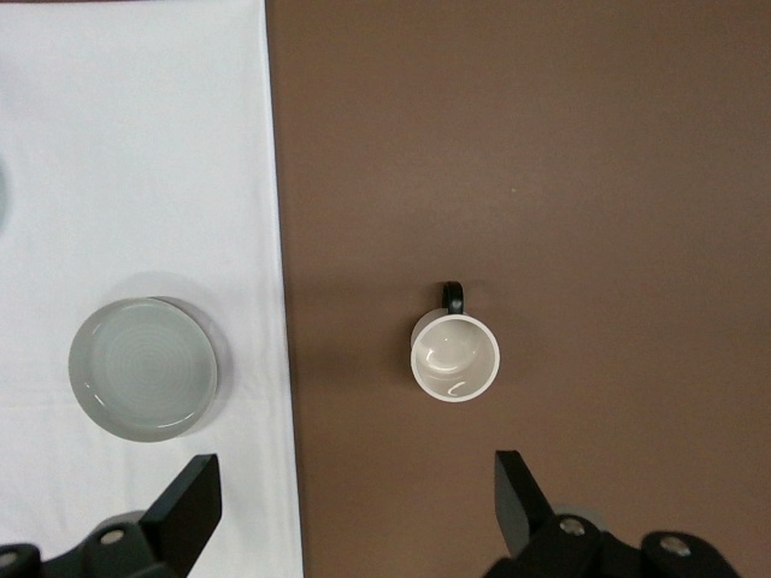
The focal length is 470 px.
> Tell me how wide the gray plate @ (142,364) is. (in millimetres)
Maybe 182mm.
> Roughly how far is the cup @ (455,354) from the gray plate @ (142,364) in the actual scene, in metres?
It's about 0.392m.
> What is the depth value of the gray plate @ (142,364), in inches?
Around 22.9in.
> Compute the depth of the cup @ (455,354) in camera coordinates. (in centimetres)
Roughly 57.4cm from the viewpoint.
